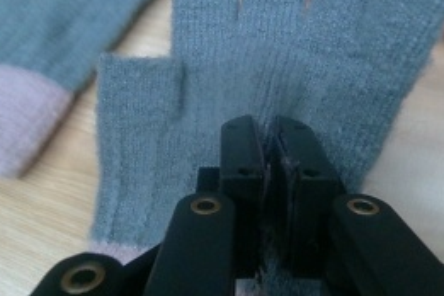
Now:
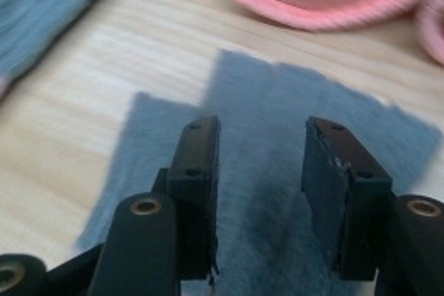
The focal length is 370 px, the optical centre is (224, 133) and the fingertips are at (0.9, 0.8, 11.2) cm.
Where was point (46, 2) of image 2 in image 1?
[97, 22]
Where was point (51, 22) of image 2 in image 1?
[104, 40]
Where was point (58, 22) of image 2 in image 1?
[110, 39]
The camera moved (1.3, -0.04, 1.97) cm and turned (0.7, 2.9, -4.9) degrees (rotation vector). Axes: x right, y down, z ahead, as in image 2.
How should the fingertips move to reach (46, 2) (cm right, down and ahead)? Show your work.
In image 1: (97, 22)
Lens distortion: small
Corrected for the turn = (97, 22) rotated by (-0.7, -2.9, 4.9) degrees = (86, 14)
Disparity in x = 86 - 46 = 40 px
Pixels from centre = 86 - 224 = -138 px
Depth = (focal length * move right - pixels from centre * move ahead) / disparity = (370 * 1.3 - (-138) * 1.97) / 40 = (481 - (-271.86)) / 40 = 752.86 / 40 = 18.8 cm
Right of the camera = (x - centre x) * depth / focal length = (46 - 224) * 18.8 / 370 = -9.0 cm
Down from the camera = (y - centre y) * depth / focal length = (2 - 133) * 18.8 / 370 = -6.7 cm
Offset = (right, down, depth) - fingertips = (-9.0, -6.7, 18.8) - (0.9, 0.8, 11.2) = (-9.9, -7.5, 7.6) cm
If I closed now, would that point be between the fingertips? no
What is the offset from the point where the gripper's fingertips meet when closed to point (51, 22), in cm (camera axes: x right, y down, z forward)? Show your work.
In image 1: (104, 40)
Lens distortion: small
Corrected for the turn = (104, 40) rotated by (-0.7, -2.9, 4.9) degrees = (92, 32)
Disparity in x = 92 - 51 = 41 px
Pixels from centre = 92 - 224 = -132 px
Depth = (focal length * move right - pixels from centre * move ahead) / disparity = (370 * 1.3 - (-132) * 1.97) / 41 = (481 - (-260.04)) / 41 = 741.04 / 41 = 18.1 cm
Right of the camera = (x - centre x) * depth / focal length = (51 - 224) * 18.1 / 370 = -8.5 cm
Down from the camera = (y - centre y) * depth / focal length = (22 - 133) * 18.1 / 370 = -5.4 cm
Offset = (right, down, depth) - fingertips = (-8.5, -5.4, 18.1) - (0.9, 0.8, 11.2) = (-9.4, -6.2, 6.9) cm
If I closed now, would that point be between the fingertips? no
